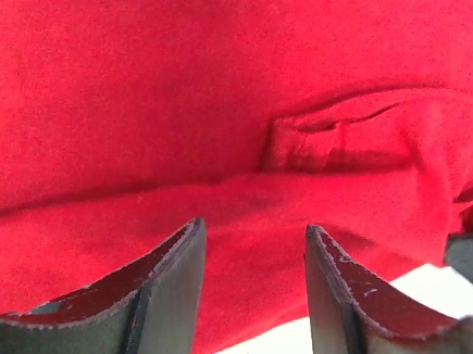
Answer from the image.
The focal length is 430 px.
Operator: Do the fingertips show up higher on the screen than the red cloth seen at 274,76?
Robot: no
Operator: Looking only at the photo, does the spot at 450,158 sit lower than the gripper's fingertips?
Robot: no
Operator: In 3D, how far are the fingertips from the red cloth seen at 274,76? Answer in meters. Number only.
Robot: 0.077
